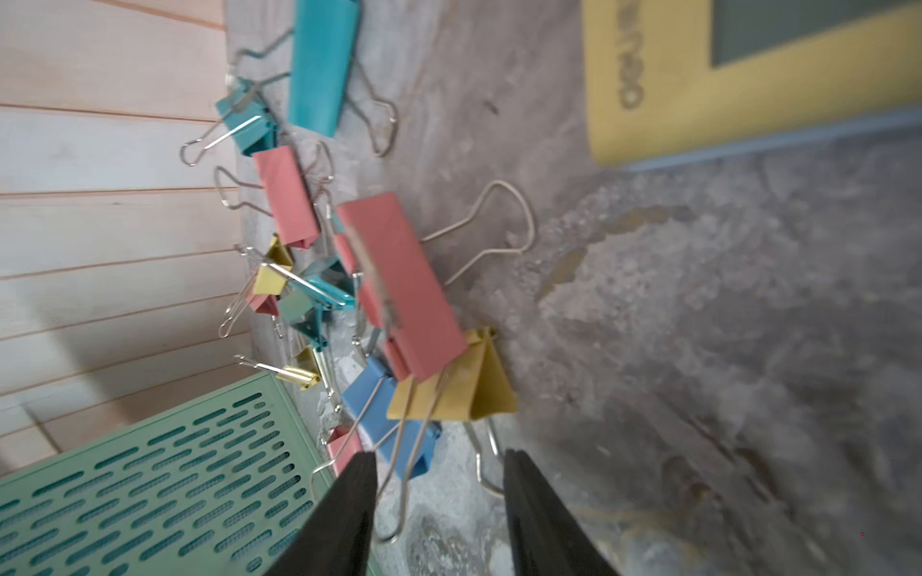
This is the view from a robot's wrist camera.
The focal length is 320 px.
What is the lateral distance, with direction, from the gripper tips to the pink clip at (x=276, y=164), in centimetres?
My estimate is 9.4 centimetres left.

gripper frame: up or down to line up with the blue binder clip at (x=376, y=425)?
You'd move down.

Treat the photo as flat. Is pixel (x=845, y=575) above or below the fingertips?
Pixel (x=845, y=575) appears below the fingertips in the photo.

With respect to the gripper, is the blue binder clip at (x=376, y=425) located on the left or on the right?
Left, no doubt.

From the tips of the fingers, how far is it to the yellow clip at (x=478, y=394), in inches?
About 0.9 inches.

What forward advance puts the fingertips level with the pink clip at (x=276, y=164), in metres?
Around 0.126 metres forward.

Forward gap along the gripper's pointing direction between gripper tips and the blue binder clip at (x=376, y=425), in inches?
About 1.7 inches, forward only.

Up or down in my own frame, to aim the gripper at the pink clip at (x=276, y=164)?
It's up.

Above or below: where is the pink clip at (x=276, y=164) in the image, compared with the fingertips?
The pink clip at (x=276, y=164) appears above the fingertips in the image.

